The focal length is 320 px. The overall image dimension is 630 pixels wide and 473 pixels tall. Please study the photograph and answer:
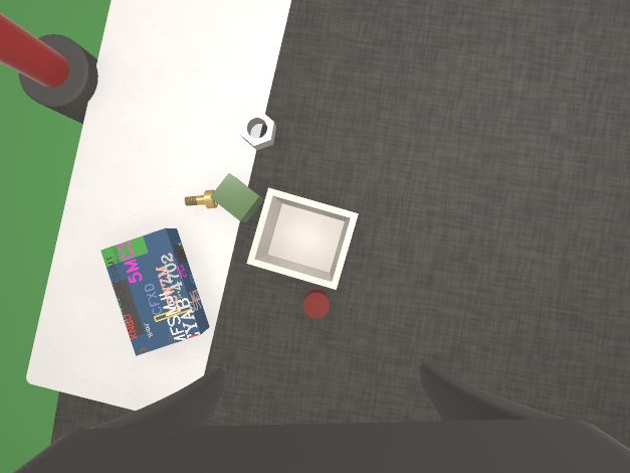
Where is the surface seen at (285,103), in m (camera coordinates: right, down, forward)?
(-0.038, -0.171, 0.408)

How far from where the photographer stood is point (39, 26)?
130.7 cm

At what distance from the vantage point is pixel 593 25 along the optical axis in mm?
401

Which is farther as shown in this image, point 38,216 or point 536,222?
point 38,216

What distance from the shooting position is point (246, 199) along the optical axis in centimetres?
37.4

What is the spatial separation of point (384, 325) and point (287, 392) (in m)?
0.152

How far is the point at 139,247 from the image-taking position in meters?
0.379

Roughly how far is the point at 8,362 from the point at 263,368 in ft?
5.115

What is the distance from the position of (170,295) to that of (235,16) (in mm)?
361

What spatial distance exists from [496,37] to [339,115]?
22.0 centimetres

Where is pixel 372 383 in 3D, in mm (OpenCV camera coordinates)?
(73, 189, 408)

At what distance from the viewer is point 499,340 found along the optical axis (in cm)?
40.4

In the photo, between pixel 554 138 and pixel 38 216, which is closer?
pixel 554 138

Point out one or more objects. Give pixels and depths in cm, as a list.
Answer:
- box (155, 290): 37.8 cm
- cylinder (317, 304): 38.4 cm
- bin (302, 239): 40.5 cm
- block (236, 198): 37.4 cm
- bolt (201, 200): 39.2 cm
- nut (251, 123): 39.6 cm

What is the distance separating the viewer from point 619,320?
40.2 centimetres

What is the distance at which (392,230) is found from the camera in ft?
1.333

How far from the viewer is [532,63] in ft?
1.320
